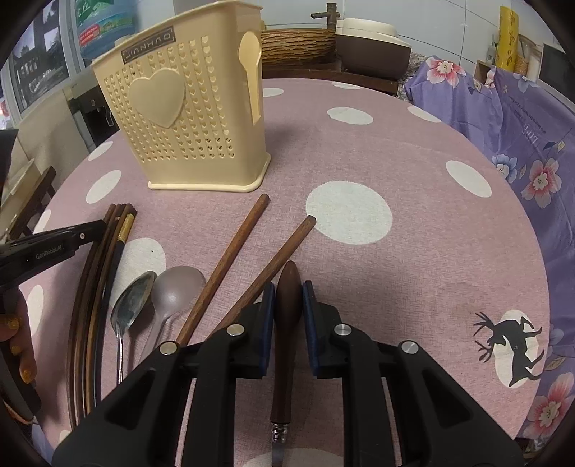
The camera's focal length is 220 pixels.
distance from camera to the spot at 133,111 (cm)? 13.0 cm
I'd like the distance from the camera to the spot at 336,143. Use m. 0.239 m
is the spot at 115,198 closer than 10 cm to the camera no
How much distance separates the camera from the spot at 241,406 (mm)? 91 mm
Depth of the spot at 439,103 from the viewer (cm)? 44.4 cm
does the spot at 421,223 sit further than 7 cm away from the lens yes
